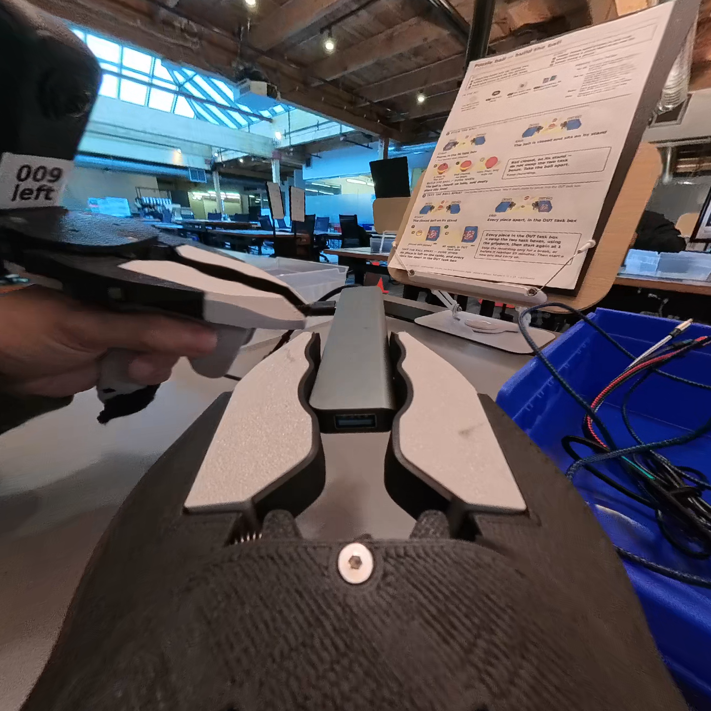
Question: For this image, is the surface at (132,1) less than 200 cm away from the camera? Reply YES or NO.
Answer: NO.

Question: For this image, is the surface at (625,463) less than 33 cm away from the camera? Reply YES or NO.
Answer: YES.

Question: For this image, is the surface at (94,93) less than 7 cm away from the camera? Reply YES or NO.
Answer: NO.

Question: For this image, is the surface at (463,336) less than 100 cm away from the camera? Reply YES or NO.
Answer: YES.

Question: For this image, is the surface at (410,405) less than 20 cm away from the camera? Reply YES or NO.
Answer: YES.

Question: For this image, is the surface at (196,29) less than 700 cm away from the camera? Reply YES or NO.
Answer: YES.

